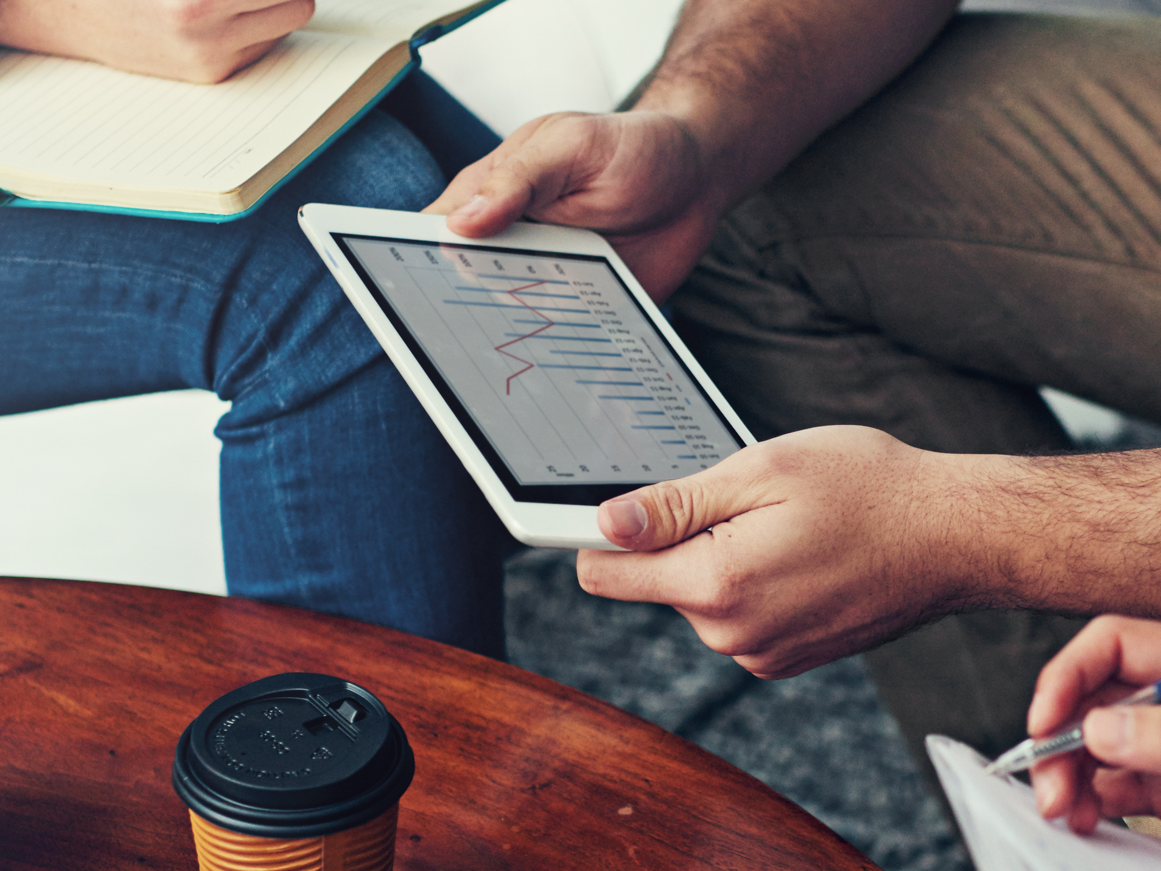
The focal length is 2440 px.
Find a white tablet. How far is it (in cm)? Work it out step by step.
Pixel: (530, 360)
Edges: (304, 206), (692, 473)
Apparent size = √((692 − 304)² + (473 − 206)²) = 471 px
Real size ≈ 17.9 cm
Depth = focal length × real size ÷ apparent size = 2440 × 17.9 ÷ 471 = 92.7 cm
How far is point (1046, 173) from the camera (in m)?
1.263
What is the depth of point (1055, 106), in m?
1.277
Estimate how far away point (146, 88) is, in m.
1.023
